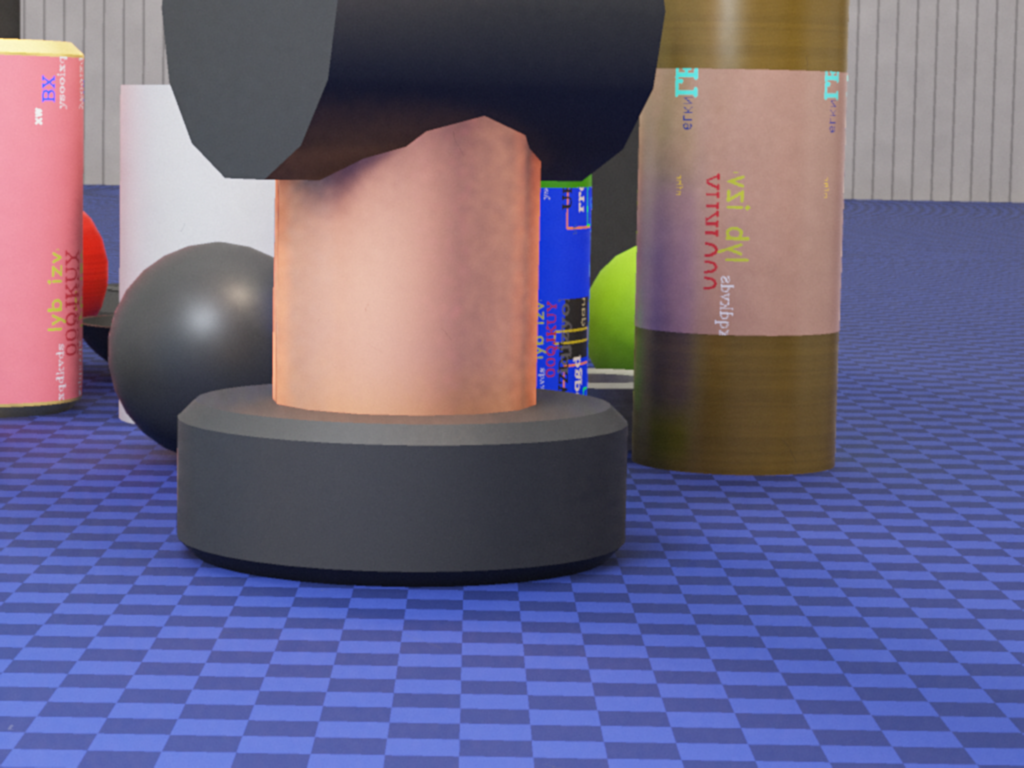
From the viewpoint of this photo, the spot at pixel (403, 205) is 0.59 metres away.
The spot at pixel (347, 388) has a depth from the camera of 0.60 metres.
The spot at pixel (137, 580) sits 0.59 metres from the camera.
The segment joining the spot at pixel (347, 388) and the spot at pixel (646, 54) has a length of 0.10 metres.
